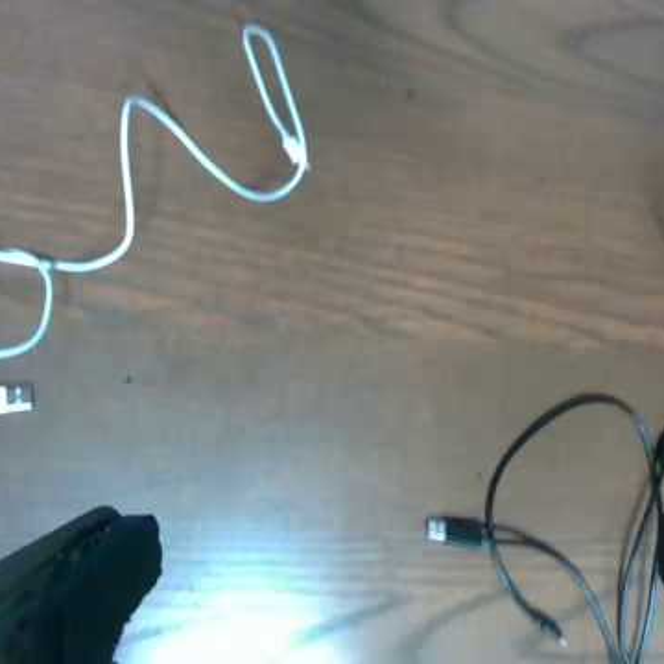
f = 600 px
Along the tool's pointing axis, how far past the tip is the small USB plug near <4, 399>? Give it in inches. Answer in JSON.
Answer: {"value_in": 9}
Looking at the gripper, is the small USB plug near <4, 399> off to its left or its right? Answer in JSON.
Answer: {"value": "left"}
